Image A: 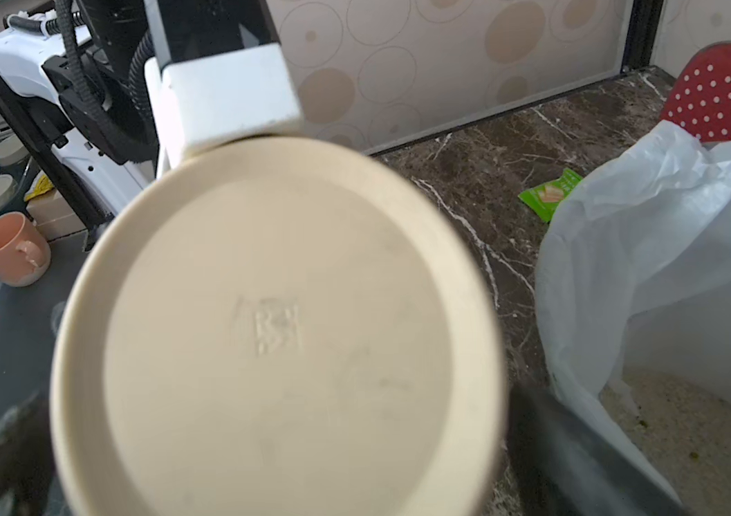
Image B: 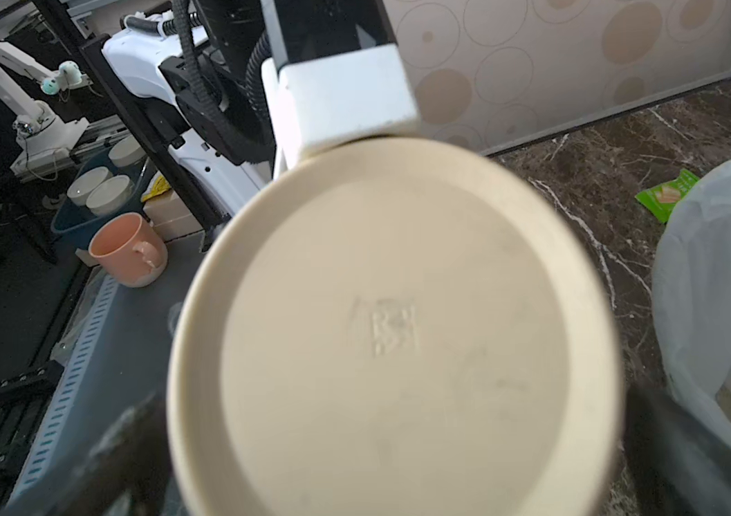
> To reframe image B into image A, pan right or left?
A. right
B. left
A
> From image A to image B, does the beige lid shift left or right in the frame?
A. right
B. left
A
